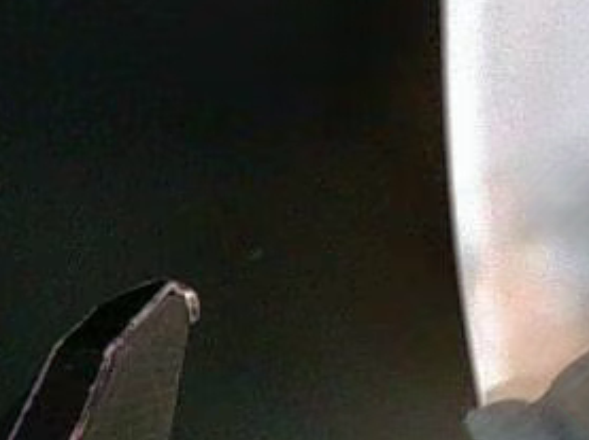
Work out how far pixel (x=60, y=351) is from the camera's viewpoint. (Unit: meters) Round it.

roughly 0.09m

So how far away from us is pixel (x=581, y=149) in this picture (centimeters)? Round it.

roughly 34cm

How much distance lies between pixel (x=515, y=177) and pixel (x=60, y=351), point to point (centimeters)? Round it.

roughly 29cm

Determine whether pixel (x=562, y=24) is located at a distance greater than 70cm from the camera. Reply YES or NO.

NO

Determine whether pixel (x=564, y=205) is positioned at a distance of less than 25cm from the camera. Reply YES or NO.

NO

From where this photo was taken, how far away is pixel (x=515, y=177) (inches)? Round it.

roughly 14in

